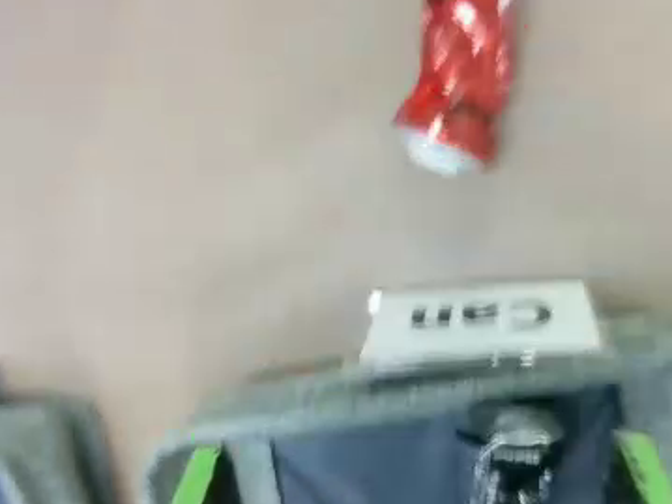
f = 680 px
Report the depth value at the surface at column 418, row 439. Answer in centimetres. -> 36.4 centimetres
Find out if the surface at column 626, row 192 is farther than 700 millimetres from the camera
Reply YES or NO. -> NO
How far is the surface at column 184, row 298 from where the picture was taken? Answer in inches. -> 15.8 inches
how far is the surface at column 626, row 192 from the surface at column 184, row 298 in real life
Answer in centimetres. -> 26.1 centimetres
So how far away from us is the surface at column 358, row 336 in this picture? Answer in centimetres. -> 37.6 centimetres
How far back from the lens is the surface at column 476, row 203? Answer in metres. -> 0.359 metres
